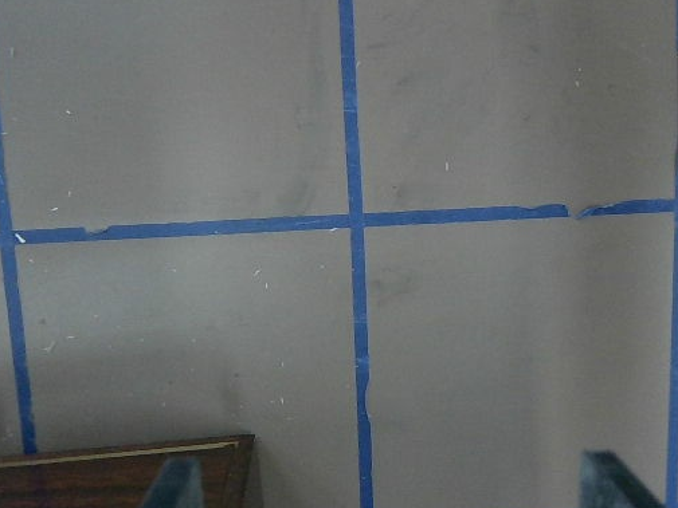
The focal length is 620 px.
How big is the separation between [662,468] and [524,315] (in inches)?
6.63

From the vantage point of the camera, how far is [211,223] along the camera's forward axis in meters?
0.438

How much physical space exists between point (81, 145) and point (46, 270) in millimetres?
91

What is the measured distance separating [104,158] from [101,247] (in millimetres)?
62

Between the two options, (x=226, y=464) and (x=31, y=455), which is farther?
(x=31, y=455)

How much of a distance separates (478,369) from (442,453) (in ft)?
0.232

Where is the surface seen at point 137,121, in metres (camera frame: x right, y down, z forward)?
(-0.138, -0.091, 0.424)

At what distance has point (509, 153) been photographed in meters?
0.442

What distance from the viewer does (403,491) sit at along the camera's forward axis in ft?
1.562

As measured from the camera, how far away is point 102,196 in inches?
16.96

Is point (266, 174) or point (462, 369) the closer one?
point (266, 174)

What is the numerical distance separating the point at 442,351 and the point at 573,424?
11.8 centimetres

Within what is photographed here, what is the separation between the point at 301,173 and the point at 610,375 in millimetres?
276

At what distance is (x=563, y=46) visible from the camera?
43.2 cm

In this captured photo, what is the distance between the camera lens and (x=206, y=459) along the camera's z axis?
43.4 centimetres

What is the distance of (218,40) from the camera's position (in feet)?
1.375

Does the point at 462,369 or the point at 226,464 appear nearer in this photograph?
the point at 226,464

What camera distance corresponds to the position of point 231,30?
1.373ft

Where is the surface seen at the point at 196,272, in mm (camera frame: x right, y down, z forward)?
(-101, 13, 442)

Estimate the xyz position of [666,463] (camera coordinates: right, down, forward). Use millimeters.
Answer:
(254, 162, 484)

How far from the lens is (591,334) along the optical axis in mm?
465
